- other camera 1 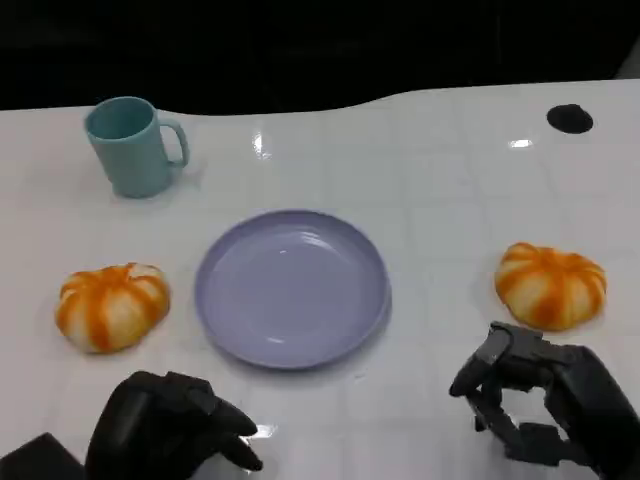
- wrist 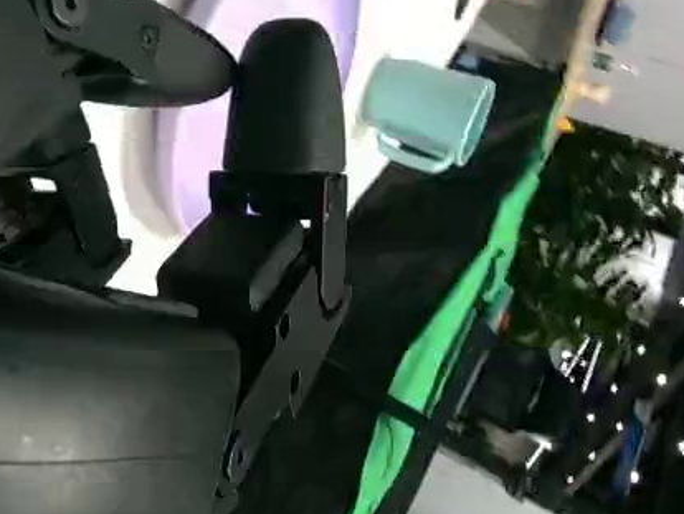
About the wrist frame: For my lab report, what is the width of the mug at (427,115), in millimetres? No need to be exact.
115 millimetres
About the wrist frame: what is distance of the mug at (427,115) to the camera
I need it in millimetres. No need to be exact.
547 millimetres
